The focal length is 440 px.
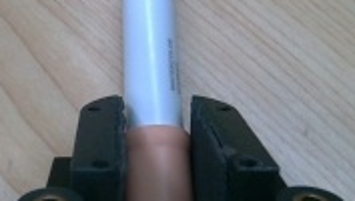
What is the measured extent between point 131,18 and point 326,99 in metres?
0.06

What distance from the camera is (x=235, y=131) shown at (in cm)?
8.0

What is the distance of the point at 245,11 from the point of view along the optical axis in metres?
0.14

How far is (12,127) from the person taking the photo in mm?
112

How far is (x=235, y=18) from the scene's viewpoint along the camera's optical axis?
135mm

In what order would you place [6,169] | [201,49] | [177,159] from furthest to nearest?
[201,49], [6,169], [177,159]

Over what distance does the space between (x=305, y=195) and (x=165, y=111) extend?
0.03m

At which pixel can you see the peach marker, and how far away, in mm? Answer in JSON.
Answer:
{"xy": [151, 12], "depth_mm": 100}

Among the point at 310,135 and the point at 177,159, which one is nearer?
the point at 177,159

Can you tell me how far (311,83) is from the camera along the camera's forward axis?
0.13m

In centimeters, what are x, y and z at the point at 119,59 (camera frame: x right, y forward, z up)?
(-1.7, 12.5, 1.2)

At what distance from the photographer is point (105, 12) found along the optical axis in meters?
0.13

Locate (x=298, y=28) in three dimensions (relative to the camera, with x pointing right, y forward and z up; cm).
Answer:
(3.5, 13.7, 2.1)

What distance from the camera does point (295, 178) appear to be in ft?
0.38

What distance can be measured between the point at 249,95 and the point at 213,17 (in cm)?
2.7

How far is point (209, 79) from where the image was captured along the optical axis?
12.6 cm

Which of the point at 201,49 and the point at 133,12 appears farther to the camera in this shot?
the point at 201,49
